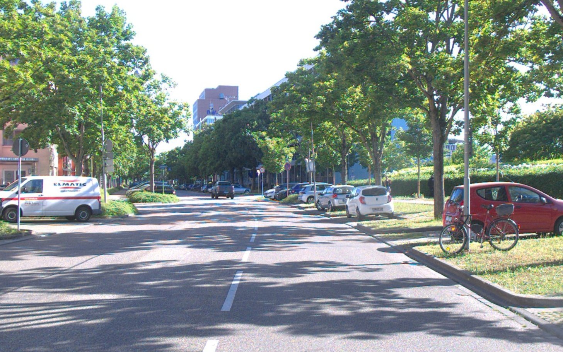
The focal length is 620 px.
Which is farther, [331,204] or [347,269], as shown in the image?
[331,204]

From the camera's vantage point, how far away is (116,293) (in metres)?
9.19

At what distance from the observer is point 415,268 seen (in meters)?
11.9

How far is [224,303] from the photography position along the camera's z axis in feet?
27.1

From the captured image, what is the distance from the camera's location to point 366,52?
22985mm

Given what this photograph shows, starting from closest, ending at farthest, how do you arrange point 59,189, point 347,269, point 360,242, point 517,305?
point 517,305, point 347,269, point 360,242, point 59,189

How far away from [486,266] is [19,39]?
14237 millimetres

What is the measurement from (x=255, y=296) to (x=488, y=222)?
661cm

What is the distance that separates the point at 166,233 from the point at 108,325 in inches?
574

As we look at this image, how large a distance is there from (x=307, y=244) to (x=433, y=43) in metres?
9.58

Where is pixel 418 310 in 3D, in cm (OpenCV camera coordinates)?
(174, 162, 787)

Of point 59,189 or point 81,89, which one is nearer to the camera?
point 59,189

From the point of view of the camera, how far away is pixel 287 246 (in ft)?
52.2

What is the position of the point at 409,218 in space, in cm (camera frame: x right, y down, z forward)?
(523, 167, 2534)

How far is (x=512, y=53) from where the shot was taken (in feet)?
61.6

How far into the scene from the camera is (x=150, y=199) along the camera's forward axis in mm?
54101

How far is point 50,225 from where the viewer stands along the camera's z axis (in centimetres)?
2626

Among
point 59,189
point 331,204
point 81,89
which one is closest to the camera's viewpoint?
point 59,189

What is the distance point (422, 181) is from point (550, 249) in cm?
3734

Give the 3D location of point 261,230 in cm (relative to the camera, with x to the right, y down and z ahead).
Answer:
(-70, 179, 2153)

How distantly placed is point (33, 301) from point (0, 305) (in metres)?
0.42

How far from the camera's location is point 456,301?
8446mm
